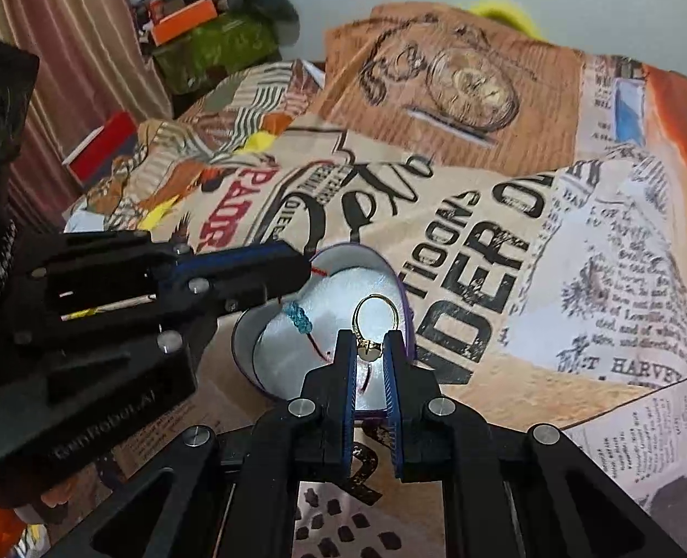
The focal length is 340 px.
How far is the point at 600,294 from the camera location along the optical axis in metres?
0.167

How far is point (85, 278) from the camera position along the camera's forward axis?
0.338 ft

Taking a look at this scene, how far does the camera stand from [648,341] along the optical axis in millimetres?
130

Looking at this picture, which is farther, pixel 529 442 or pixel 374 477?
pixel 374 477

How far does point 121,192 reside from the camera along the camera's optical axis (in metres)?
0.663

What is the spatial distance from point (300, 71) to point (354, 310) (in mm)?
822

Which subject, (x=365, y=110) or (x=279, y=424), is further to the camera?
(x=365, y=110)

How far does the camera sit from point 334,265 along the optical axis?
0.204m

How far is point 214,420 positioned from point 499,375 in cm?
17.1

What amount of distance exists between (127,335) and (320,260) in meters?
0.131

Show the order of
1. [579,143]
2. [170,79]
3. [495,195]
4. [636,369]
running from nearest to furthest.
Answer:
[636,369] < [495,195] < [579,143] < [170,79]

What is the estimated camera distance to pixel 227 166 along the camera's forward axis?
314 millimetres

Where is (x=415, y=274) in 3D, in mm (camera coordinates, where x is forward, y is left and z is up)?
(213, -46, 3)

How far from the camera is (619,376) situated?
0.419 feet

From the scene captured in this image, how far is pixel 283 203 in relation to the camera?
25.9cm

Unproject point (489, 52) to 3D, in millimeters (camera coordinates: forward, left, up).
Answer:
(383, -212, 332)

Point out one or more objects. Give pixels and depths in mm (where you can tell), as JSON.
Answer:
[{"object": "newspaper-print bedcover", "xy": [565, 251], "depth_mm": 193}, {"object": "striped curtain", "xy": [17, 33]}, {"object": "heart-shaped box", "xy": [285, 361], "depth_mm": 181}, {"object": "red box", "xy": [100, 143], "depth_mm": 832}, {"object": "gold ring", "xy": [374, 297]}, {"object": "green box", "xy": [209, 44], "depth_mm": 1074}]

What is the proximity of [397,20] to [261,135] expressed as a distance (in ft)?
0.886
